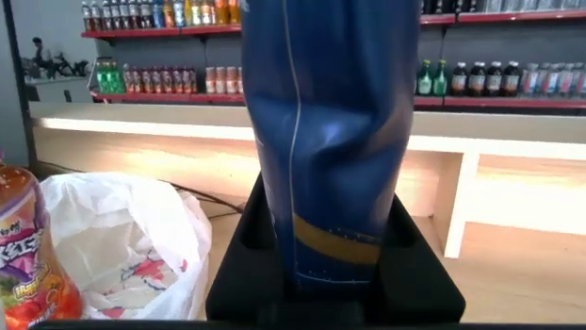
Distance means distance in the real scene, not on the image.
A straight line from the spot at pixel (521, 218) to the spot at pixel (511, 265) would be 0.096 m long.
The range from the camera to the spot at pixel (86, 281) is 0.403 m.
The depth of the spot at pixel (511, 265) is 0.423 m.
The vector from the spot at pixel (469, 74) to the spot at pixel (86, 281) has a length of 1.777 m.
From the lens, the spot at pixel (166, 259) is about 0.429 m away.
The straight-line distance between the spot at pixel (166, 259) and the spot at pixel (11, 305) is 0.161 m.
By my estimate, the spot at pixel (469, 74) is 1.577 m from the camera.
